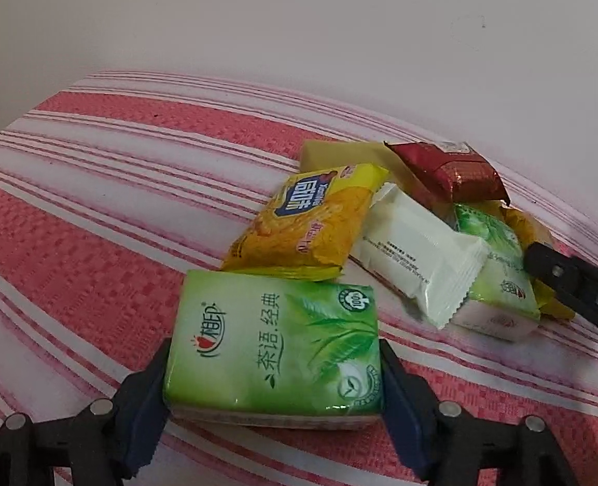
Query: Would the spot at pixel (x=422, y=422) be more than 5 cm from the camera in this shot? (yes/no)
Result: yes
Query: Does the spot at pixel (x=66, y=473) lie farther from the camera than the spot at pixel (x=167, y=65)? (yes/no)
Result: no
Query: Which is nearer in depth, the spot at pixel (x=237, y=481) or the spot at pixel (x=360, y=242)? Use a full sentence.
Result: From the camera's viewpoint, the closer of the spot at pixel (x=237, y=481) and the spot at pixel (x=360, y=242) is the spot at pixel (x=237, y=481).
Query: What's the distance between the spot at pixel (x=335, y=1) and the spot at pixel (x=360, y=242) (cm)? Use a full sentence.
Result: A straight line from the spot at pixel (x=335, y=1) to the spot at pixel (x=360, y=242) would be 26.4 cm long.
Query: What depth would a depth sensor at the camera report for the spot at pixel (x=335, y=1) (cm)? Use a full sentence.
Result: From the viewpoint of this photo, the spot at pixel (x=335, y=1) is 25.7 cm away.
